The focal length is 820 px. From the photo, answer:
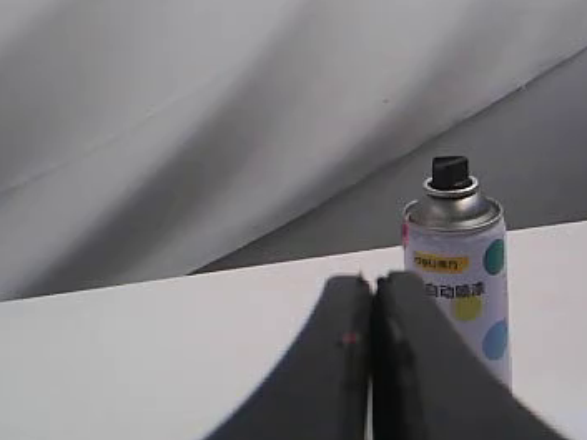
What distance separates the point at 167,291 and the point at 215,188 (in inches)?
11.09

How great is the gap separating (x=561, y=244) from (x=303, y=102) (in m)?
0.37

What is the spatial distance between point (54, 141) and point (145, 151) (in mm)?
97

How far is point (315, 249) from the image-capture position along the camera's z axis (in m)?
1.01

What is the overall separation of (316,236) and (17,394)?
47.7cm

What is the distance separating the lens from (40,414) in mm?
562

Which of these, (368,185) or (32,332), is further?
(368,185)

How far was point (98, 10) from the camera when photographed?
2.913ft

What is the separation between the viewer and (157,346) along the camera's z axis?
626 millimetres

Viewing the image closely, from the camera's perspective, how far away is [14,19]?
882mm

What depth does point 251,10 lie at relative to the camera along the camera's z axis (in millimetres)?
904

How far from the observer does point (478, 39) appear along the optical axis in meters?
0.95

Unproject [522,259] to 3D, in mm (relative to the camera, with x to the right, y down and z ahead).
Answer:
(194, 34, 685)

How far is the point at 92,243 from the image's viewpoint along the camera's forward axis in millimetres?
960

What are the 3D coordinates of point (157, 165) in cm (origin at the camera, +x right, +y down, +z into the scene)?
(-15.3, -6.2, 93.6)

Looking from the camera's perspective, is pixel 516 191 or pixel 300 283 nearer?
pixel 300 283

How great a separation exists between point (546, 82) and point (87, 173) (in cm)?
55.6

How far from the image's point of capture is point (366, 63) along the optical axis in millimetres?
940

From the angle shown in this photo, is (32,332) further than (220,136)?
No

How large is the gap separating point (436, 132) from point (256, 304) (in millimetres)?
417

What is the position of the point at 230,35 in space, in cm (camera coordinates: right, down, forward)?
(-7.1, -20.6, 90.9)
